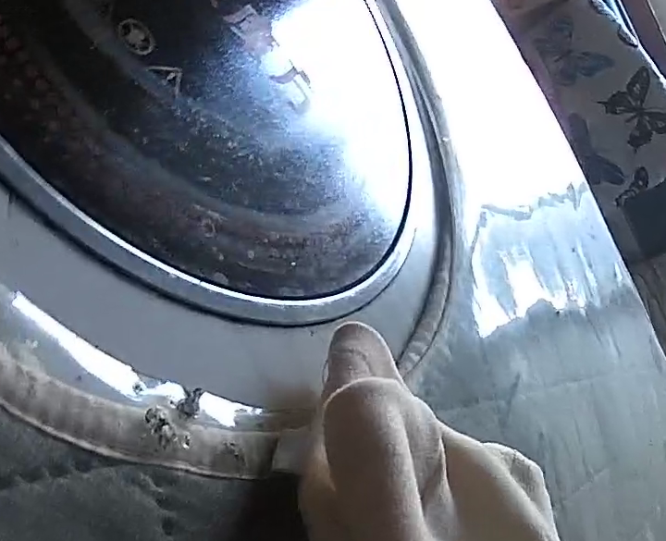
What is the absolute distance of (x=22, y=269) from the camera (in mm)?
129

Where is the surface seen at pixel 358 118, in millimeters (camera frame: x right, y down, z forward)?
(9, -61, 270)

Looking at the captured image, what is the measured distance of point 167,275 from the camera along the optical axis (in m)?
0.162

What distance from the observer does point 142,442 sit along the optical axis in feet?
0.446

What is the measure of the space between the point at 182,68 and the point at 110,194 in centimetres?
5.6

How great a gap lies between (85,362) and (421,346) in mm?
141

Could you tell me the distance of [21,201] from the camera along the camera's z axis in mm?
135

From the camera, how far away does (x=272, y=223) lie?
0.204 meters

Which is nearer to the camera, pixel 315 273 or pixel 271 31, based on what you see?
pixel 315 273

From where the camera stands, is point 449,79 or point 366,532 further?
point 449,79

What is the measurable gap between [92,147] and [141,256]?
3.0cm

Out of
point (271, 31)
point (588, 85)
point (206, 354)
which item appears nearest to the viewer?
point (206, 354)

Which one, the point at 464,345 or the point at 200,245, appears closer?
the point at 200,245

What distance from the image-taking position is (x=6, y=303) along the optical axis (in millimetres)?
123

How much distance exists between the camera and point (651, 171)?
6.083 ft

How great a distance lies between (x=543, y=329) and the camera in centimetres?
36.2

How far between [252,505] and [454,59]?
0.310 metres

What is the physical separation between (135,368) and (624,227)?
215.4 centimetres

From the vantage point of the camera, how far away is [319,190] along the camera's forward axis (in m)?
0.230

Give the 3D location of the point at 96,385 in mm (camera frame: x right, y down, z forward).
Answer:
(-49, 21, 134)

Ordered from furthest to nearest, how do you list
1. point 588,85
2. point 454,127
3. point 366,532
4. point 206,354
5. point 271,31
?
point 588,85 > point 454,127 > point 271,31 > point 206,354 > point 366,532

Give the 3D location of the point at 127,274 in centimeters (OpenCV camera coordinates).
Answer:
(-4.7, -0.1, 15.2)

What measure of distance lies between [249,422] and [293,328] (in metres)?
0.038
